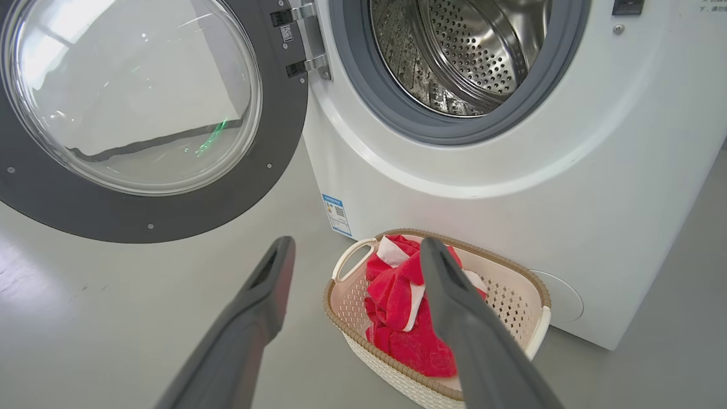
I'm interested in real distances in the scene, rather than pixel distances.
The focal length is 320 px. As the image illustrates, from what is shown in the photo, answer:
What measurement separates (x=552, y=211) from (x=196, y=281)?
2.537 ft

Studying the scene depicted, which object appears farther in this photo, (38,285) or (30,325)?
(38,285)

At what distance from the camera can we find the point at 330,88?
1.850 feet

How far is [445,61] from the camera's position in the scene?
0.73 metres

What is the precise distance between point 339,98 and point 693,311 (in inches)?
26.77

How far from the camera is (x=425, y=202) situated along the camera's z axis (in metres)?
0.54

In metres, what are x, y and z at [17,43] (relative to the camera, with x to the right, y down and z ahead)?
(-0.380, -0.177, 0.305)

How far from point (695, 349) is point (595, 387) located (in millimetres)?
171

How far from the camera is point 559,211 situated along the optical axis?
401 mm

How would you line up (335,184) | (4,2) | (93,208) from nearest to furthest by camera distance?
(4,2) < (93,208) < (335,184)

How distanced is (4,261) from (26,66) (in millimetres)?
1198

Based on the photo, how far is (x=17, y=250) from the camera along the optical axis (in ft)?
3.51

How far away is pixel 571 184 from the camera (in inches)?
14.76

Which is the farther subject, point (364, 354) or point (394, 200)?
point (394, 200)

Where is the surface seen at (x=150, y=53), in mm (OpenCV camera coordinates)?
(-269, -191, 377)

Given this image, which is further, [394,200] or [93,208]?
[394,200]

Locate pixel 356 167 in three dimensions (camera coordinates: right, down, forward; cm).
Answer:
(-1.4, -7.1, 61.2)

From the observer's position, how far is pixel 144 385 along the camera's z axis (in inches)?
22.27

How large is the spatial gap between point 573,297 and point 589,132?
241mm

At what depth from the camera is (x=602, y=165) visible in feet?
1.12

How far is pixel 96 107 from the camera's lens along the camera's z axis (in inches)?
14.45

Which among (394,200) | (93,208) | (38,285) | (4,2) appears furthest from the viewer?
(38,285)

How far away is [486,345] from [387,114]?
0.48 metres
